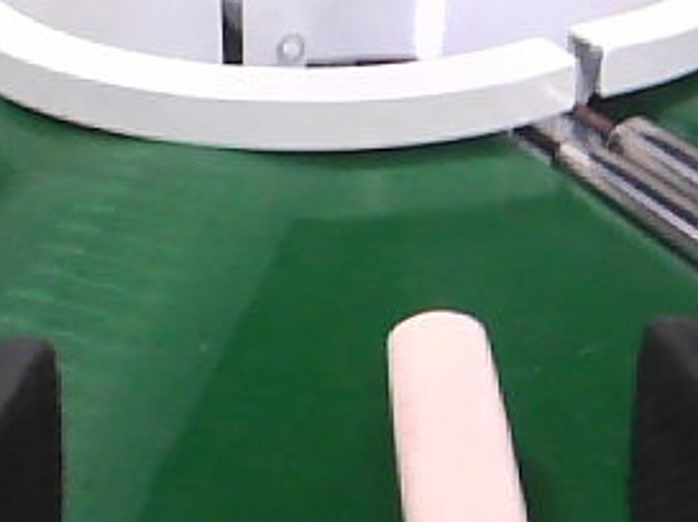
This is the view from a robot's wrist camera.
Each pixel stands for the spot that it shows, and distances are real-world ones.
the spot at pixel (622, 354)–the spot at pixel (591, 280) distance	5.9 cm
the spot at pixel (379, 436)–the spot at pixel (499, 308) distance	10.6 cm
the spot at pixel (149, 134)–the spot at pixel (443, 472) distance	36.0 cm
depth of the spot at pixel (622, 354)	56.9 cm
